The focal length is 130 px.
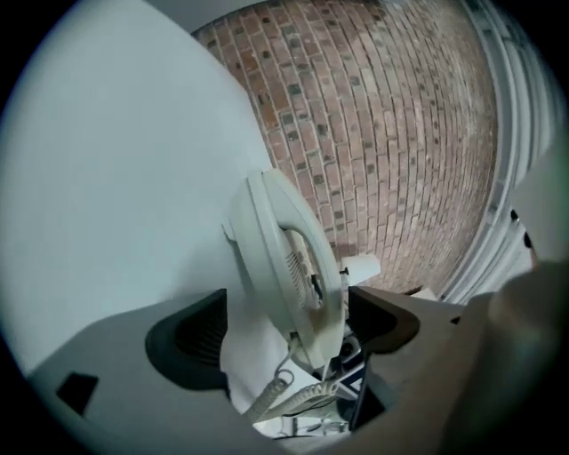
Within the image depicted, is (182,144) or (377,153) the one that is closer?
(182,144)

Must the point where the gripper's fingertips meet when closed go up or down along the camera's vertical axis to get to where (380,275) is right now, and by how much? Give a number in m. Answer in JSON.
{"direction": "down", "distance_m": 0.340}

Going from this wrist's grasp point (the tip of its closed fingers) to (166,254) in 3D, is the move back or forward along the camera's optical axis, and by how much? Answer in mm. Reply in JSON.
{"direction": "back", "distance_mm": 33}

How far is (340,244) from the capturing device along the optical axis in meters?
0.705

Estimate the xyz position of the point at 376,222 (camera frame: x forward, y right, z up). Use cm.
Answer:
(62.1, 47.6, 0.9)

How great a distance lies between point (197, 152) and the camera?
126 millimetres

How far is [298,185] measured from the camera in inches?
21.46

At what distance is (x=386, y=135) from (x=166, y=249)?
70.3 cm

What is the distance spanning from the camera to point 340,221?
24.79 inches

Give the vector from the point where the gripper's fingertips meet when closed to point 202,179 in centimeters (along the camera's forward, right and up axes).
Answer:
(2.0, -9.9, 10.3)

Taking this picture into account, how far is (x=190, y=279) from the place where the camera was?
0.091 metres

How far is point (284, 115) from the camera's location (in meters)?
0.404

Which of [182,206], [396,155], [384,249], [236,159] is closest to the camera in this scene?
[182,206]

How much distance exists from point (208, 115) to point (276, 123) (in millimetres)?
354

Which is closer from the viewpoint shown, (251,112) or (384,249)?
(251,112)

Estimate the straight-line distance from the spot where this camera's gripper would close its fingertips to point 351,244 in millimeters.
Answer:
699

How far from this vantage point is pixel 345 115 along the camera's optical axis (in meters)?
0.389

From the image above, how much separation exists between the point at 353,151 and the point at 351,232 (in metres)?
0.395

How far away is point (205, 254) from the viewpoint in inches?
4.55

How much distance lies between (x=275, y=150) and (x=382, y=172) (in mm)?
467

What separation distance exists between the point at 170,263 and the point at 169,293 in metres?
0.022

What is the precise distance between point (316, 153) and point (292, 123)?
142 millimetres

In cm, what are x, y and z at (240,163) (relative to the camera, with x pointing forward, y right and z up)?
(23.5, -8.4, 11.4)

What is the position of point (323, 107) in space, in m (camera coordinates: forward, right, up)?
(0.382, 0.136, 0.418)

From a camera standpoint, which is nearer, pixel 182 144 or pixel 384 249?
pixel 182 144

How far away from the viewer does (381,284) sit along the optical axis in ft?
3.042

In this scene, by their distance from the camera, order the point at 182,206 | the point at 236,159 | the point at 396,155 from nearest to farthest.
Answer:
the point at 182,206 → the point at 236,159 → the point at 396,155
